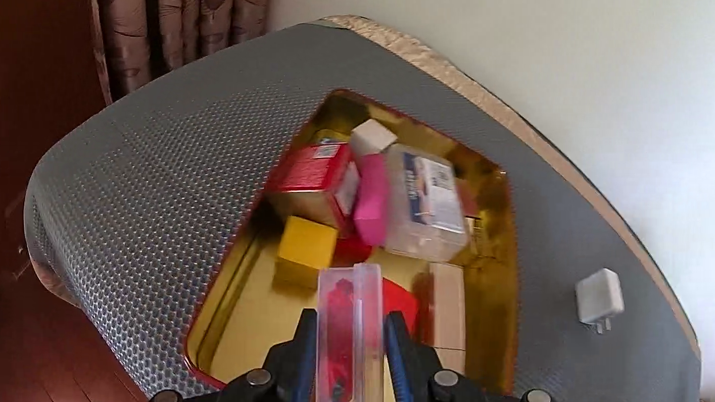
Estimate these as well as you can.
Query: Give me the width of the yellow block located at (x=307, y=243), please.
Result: 3.2 cm
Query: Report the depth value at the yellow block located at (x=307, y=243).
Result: 18.8 cm
